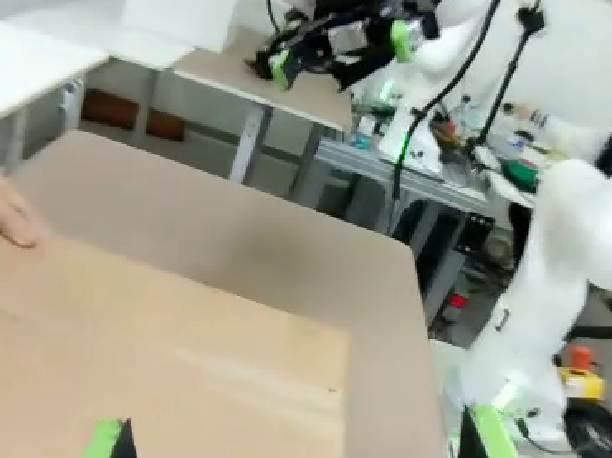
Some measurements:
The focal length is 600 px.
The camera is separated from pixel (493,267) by 3.07 metres.
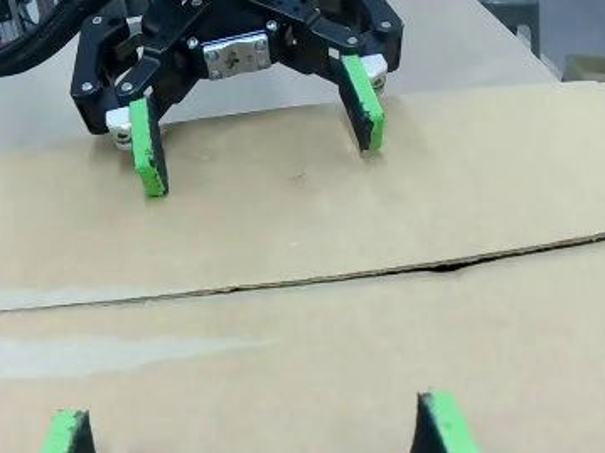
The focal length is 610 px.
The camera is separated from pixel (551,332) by 0.18 metres.
